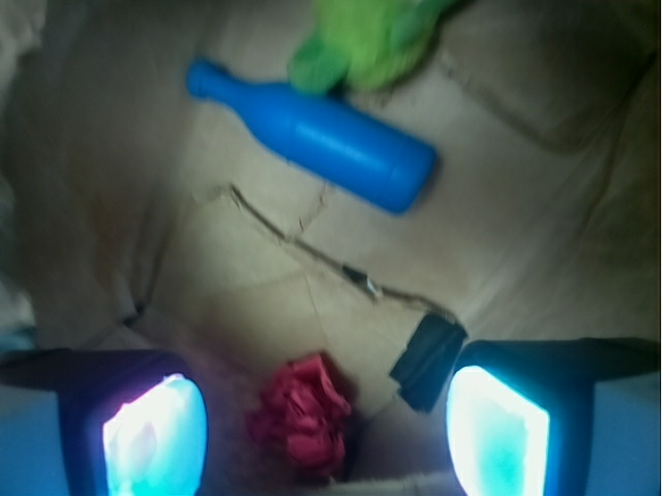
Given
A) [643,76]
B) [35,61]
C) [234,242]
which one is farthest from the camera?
[234,242]

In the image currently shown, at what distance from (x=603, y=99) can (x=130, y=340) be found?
245 millimetres

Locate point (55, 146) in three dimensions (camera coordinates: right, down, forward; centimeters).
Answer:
(-10.1, -4.1, 12.5)

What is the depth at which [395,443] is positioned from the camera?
0.172 m

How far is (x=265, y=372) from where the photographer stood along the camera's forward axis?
8.06 inches

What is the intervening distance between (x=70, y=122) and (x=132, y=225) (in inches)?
2.51

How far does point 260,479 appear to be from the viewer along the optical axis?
15.8cm

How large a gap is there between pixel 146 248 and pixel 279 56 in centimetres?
12.4

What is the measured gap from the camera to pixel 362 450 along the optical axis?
181 millimetres

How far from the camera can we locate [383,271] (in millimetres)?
172

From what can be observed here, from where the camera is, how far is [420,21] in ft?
0.366

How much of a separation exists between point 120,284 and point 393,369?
154 mm

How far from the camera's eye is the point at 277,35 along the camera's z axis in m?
0.146

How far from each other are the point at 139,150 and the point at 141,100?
2.3 centimetres

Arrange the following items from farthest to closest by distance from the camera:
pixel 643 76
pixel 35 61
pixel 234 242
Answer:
pixel 234 242 > pixel 643 76 > pixel 35 61

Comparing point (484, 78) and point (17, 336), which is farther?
point (484, 78)

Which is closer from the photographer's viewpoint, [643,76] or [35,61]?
[35,61]

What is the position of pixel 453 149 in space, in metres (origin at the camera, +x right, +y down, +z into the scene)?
(0.061, -0.045, 0.147)

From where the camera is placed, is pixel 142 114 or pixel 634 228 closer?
pixel 634 228

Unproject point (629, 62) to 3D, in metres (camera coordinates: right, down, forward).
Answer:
(0.125, -0.075, 0.117)

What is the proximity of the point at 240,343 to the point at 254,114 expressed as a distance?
0.129m

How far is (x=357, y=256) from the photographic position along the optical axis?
0.172 metres

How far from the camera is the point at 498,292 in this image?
0.159m
